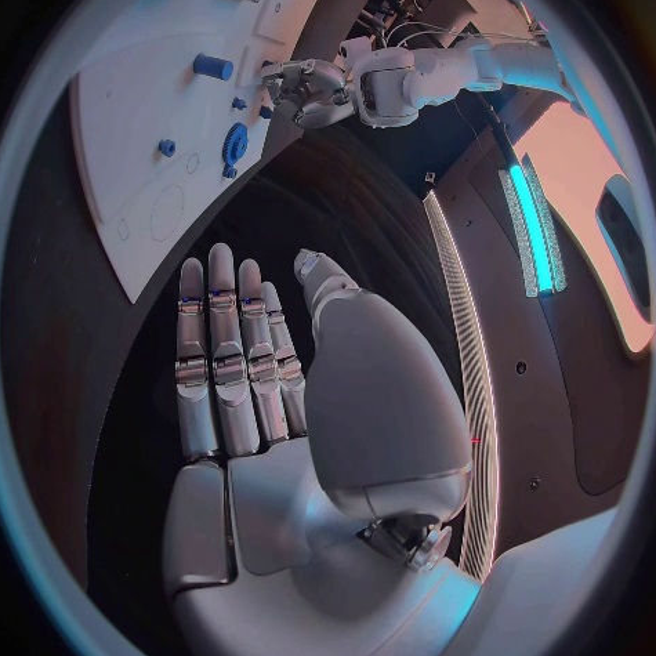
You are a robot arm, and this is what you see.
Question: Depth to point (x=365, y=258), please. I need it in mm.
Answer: about 919 millimetres

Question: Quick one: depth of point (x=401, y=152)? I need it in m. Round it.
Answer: about 1.90 metres

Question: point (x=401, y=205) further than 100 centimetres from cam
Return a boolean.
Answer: true

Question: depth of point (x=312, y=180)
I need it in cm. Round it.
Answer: about 88 centimetres

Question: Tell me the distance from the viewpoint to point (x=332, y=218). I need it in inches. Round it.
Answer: about 33 inches

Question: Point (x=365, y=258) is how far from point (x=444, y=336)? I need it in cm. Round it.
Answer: about 81 centimetres

